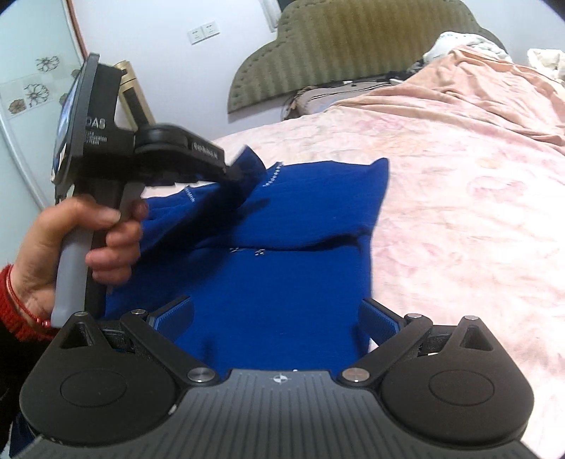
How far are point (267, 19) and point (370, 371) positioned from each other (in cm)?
161.6

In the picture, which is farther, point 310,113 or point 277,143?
point 310,113

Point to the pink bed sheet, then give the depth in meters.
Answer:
(459, 212), 0.229 meters

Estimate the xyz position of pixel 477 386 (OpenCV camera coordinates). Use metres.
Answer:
(0.049, 0.037, 0.044)

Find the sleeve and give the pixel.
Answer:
(251, 166)

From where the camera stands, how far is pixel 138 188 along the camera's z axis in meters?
0.179

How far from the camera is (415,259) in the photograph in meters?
0.207

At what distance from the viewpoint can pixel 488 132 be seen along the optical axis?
1.028ft

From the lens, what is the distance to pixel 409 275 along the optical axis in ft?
0.648

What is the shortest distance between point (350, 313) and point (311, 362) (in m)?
0.046

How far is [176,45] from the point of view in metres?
1.114

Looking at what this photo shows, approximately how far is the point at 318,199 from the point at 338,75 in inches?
51.92

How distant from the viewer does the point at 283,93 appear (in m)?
1.322

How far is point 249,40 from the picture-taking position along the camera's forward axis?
1.147 meters

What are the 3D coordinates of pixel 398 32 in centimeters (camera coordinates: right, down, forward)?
(68.0, -120.4, 106.9)

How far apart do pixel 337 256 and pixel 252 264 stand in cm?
8.5

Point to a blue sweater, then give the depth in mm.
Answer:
(300, 219), 289 mm

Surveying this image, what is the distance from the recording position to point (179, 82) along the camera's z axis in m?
1.249

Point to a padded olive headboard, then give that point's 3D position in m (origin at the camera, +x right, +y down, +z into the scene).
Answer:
(353, 46), at (0.399, -1.073, 1.145)

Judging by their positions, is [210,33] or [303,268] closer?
[303,268]

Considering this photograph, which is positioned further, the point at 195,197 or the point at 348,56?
the point at 348,56
